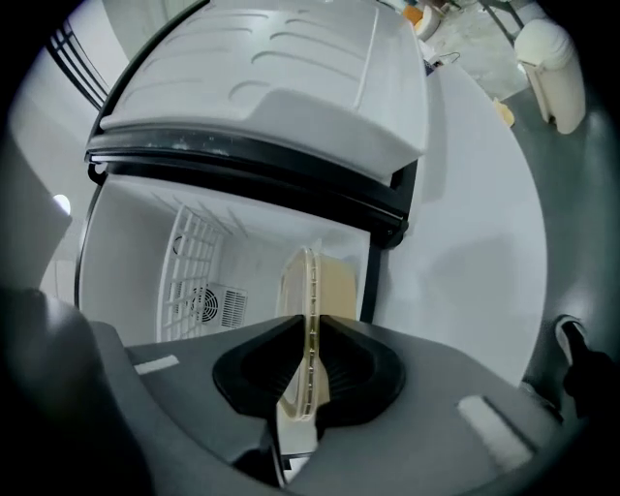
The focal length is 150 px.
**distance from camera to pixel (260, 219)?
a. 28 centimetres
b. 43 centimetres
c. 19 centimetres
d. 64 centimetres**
c

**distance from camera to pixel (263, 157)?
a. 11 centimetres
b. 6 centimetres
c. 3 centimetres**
a

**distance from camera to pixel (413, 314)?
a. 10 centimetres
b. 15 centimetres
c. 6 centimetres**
b

